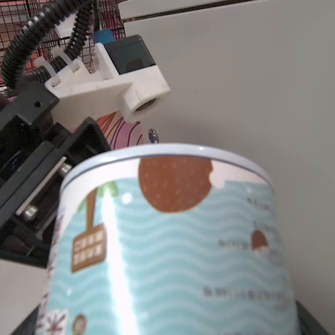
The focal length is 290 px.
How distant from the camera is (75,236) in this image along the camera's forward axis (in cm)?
7.4

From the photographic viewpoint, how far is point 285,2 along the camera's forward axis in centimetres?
18.8

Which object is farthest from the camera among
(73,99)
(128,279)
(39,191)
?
(73,99)

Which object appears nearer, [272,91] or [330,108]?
[330,108]

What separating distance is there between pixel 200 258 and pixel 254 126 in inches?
8.13

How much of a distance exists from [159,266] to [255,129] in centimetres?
21.0

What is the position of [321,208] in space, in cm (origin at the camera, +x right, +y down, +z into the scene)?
(11.7, 2.9, 22.1)

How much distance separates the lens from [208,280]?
0.064 m

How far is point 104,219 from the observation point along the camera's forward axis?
0.071 m

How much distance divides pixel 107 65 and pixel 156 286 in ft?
0.481

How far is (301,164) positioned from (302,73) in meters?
0.065

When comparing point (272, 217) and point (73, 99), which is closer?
point (272, 217)

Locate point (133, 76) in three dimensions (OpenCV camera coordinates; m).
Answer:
(-0.022, -0.055, 0.182)

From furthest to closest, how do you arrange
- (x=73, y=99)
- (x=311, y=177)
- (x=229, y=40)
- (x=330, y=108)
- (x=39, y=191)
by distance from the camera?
(x=229, y=40)
(x=311, y=177)
(x=330, y=108)
(x=73, y=99)
(x=39, y=191)

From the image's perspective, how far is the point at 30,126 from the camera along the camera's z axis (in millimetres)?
125

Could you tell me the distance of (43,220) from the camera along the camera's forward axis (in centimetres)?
12.0

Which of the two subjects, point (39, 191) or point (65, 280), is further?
point (39, 191)

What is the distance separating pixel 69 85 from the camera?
0.585 feet

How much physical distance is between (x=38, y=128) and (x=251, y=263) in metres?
0.109

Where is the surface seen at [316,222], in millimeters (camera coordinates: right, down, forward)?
(117, 41, 229)

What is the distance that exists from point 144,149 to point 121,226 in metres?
0.019

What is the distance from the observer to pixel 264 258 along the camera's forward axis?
72mm

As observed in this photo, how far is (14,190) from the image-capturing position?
111 millimetres
